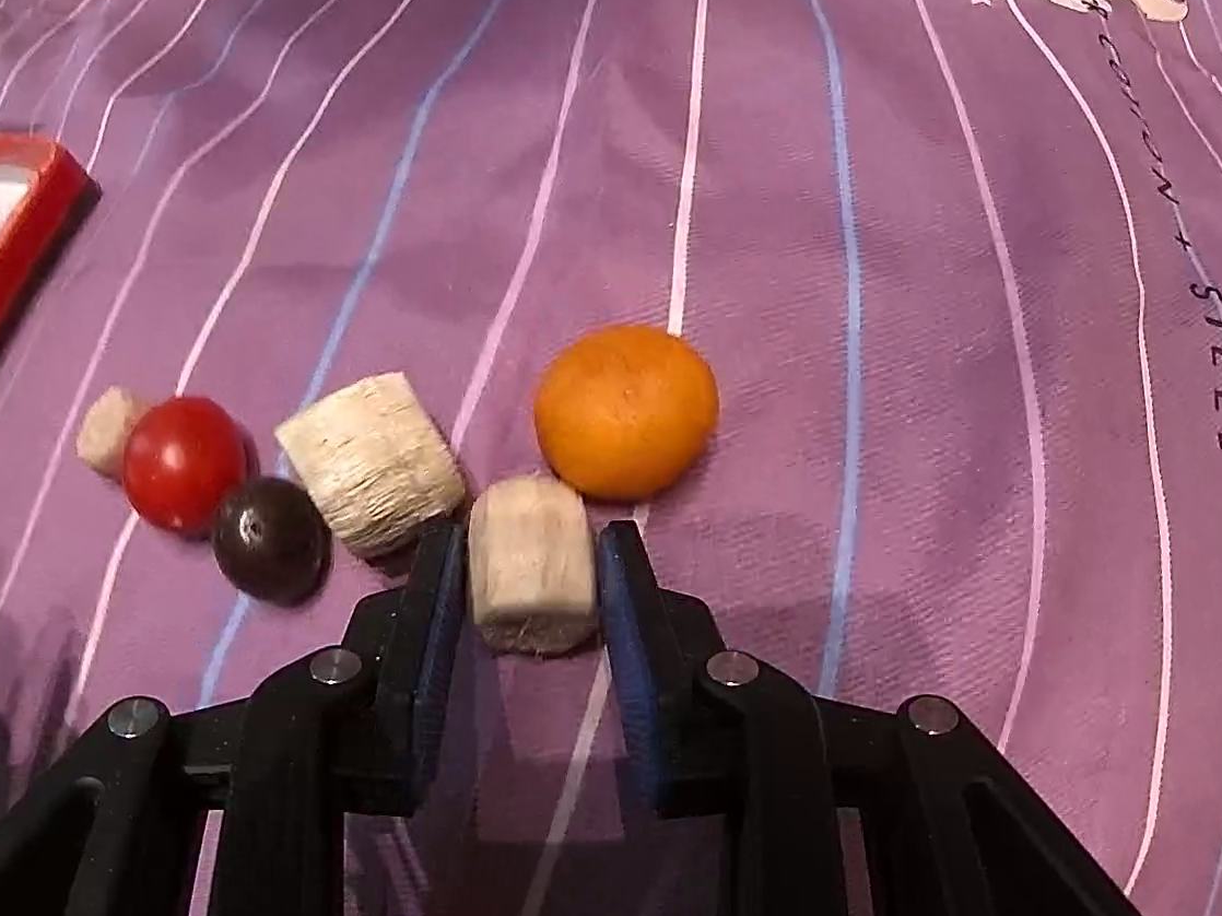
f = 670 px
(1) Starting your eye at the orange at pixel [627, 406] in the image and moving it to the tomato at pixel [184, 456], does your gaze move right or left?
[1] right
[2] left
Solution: 2
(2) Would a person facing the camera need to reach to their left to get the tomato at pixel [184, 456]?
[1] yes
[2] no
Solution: 2
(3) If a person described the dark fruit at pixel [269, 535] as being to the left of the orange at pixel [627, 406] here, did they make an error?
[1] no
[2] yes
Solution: 1
